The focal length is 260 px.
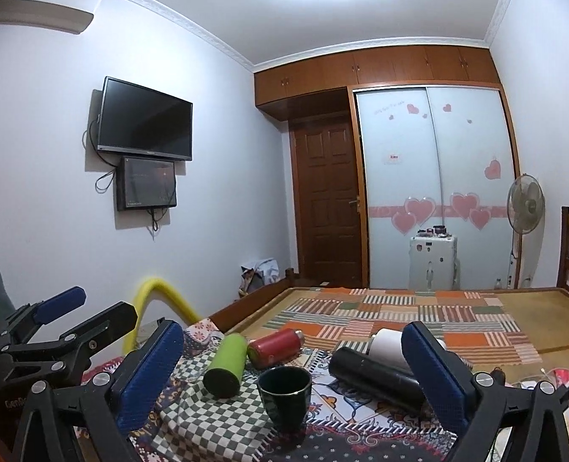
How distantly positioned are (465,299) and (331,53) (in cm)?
247.1

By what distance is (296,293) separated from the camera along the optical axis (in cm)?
158.4

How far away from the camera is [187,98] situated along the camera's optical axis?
1.687m

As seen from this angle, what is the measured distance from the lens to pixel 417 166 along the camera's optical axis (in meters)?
2.041

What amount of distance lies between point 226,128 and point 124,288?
61.76 inches

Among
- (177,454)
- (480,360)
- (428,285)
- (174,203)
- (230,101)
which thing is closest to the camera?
(177,454)

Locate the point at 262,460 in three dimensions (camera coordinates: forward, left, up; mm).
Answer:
(237, 30, -292)

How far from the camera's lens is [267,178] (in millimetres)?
2821

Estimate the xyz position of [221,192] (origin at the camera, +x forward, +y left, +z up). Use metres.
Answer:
(2.089, 0.518, 0.322)

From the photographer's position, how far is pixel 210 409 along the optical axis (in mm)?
347

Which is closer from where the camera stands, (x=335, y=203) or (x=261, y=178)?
(x=261, y=178)

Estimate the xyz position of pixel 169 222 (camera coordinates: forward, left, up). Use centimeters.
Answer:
(157.3, 73.9, 6.1)

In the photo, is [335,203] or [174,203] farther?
[335,203]

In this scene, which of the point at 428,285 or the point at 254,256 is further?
the point at 254,256

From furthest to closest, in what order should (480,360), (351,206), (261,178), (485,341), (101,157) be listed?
(351,206), (261,178), (101,157), (485,341), (480,360)

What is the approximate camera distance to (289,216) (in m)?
3.278

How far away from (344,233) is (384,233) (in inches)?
31.32

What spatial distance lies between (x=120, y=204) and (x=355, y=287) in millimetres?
2535

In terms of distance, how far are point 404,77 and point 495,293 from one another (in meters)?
1.978

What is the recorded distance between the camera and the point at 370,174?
2240mm

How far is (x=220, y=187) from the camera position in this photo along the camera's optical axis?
208.0 cm

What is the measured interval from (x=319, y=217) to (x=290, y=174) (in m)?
0.648

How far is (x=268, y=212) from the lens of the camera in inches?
110.51
